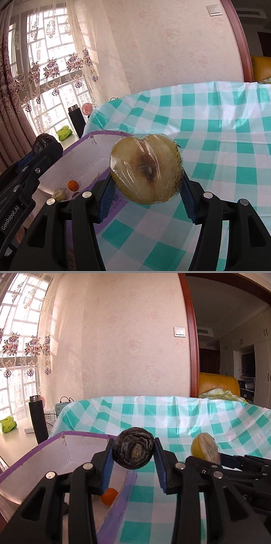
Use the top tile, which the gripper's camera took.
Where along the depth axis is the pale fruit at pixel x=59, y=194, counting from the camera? 330 mm
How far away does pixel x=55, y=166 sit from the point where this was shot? 372 mm
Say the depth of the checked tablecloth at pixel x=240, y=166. 234 mm
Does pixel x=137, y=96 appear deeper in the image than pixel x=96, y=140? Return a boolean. true
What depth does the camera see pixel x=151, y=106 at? 583 mm
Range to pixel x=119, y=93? 1032 mm
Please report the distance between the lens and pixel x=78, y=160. 436 mm
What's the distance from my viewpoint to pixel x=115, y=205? 252 mm
